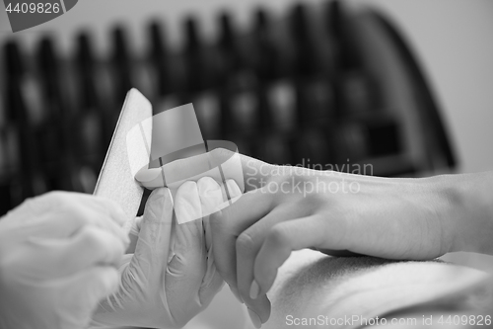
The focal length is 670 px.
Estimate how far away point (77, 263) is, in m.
0.306
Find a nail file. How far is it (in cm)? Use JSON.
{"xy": [119, 159], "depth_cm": 36.3}
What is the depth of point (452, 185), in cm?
36.9
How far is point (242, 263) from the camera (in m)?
0.351
